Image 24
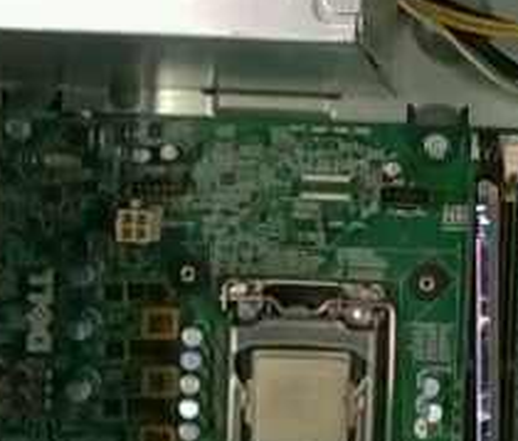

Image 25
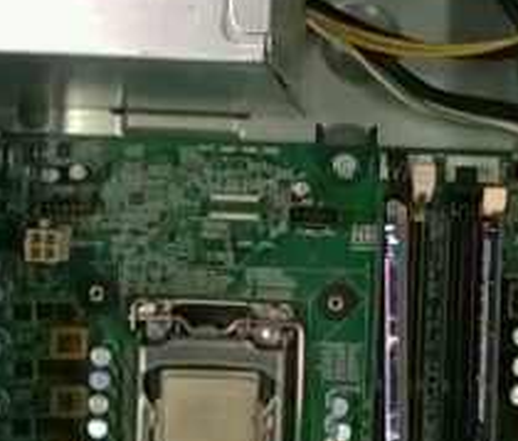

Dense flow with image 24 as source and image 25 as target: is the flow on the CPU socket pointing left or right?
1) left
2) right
1) left
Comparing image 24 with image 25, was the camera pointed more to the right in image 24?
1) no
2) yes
1) no
